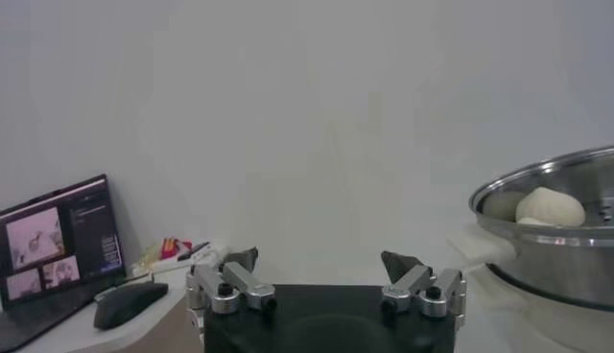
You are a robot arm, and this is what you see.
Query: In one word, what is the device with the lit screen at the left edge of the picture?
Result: Laptop
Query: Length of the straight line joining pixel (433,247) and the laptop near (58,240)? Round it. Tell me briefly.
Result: About 35 inches, straight-line.
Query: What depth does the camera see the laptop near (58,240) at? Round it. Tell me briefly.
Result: Somewhere near 30 inches.
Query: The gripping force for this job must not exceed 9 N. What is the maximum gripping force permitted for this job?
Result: The maximum permitted gripping force is 9 N.
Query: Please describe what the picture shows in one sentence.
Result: A robotic gripper is seen at the bottom centre before a plain pale wall, with a laptop and a mouse on the left and a metal steamer holding pale, rounded food on the right.
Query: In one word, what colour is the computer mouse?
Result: Black
